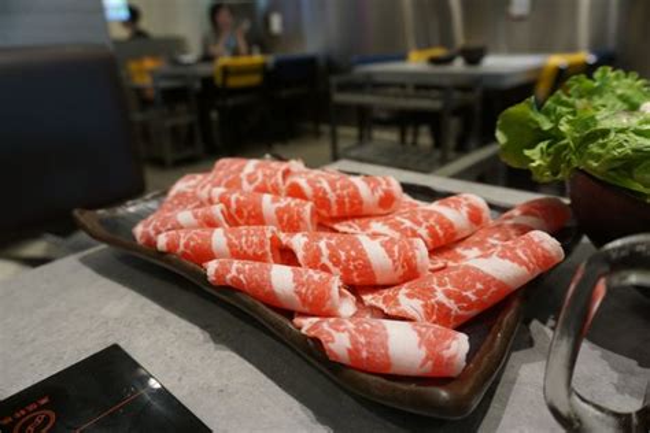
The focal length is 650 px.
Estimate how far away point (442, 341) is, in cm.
30.8
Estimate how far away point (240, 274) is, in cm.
34.9
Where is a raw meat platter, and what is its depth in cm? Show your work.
Location: (355, 269)
Edge pixels: (76, 211), (520, 310)
Size in pixels = √((520 - 76)² + (310 - 211)²) = 455 px
True size ≈ 24.3 cm
Depth = focal length · true size / size in pixels = 650 · 24.3 / 455 = 34.7 cm
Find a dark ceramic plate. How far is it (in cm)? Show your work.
Location: (346, 377)
Edge pixels: (74, 213), (498, 369)
Size in pixels = √((498 - 74)² + (369 - 213)²) = 452 px
True size ≈ 21.9 cm
Depth = focal length · true size / size in pixels = 650 · 21.9 / 452 = 31.5 cm
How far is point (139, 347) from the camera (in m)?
0.36
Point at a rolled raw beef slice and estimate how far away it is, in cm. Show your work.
Location: (471, 282)
Edge pixels: (386, 313), (561, 248)
Size in pixels = √((561 - 386)² + (313 - 248)²) = 187 px
True size ≈ 9.6 cm
Depth = focal length · true size / size in pixels = 650 · 9.6 / 187 = 33.4 cm
